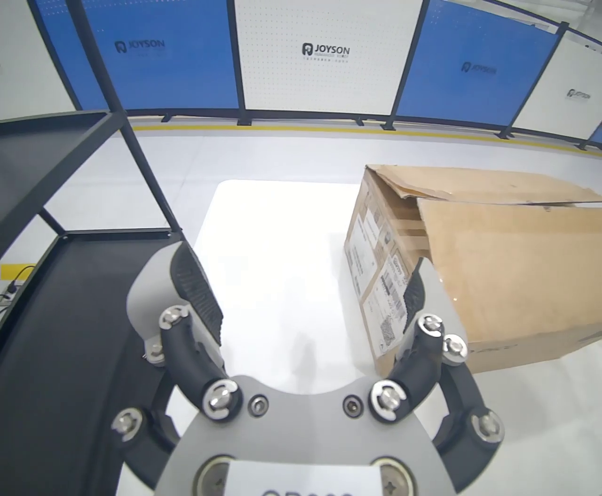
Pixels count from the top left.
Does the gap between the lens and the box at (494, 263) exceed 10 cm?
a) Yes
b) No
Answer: a
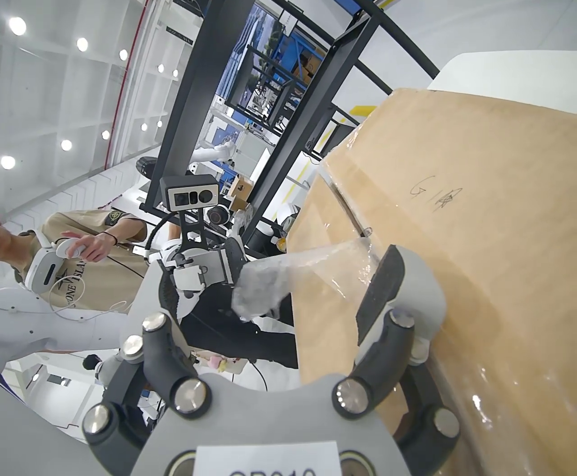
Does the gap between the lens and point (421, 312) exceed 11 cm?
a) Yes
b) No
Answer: b
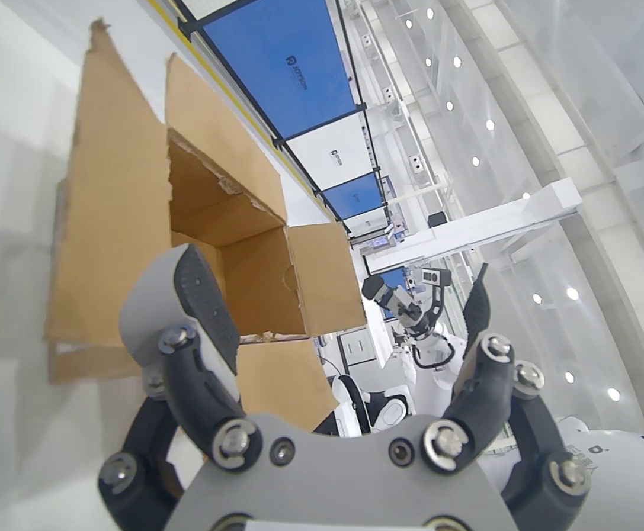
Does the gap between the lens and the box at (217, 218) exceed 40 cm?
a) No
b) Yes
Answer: b
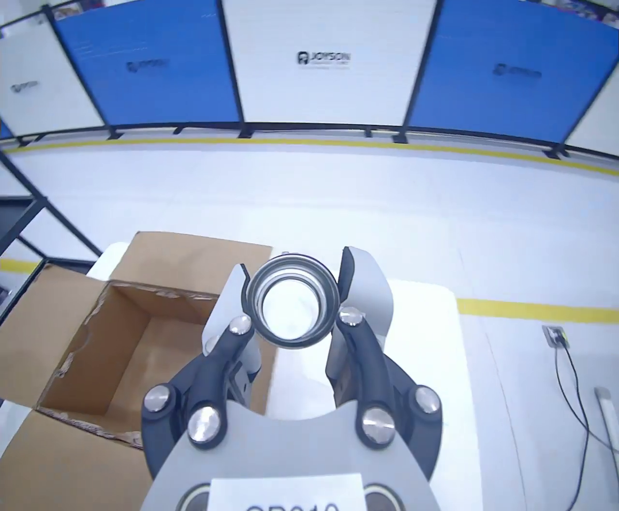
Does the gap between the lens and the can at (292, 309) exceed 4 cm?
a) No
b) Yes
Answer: b
